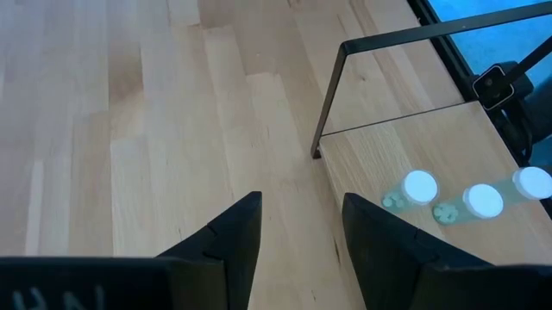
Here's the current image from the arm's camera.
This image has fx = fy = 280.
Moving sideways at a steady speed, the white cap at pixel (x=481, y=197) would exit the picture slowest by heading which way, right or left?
left
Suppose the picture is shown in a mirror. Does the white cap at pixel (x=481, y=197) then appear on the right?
no
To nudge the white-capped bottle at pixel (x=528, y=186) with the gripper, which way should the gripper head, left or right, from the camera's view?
right
